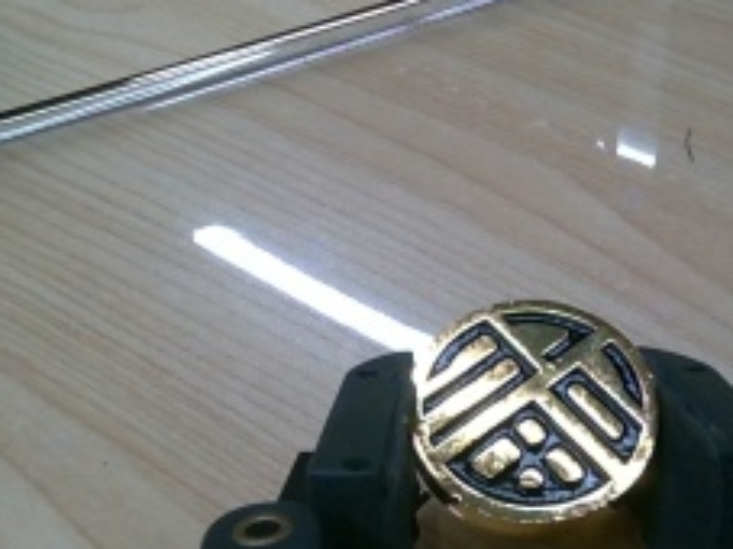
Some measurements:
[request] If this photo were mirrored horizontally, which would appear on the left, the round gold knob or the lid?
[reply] the round gold knob
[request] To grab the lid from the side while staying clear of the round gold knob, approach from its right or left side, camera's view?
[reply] left
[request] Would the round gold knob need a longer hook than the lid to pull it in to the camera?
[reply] no
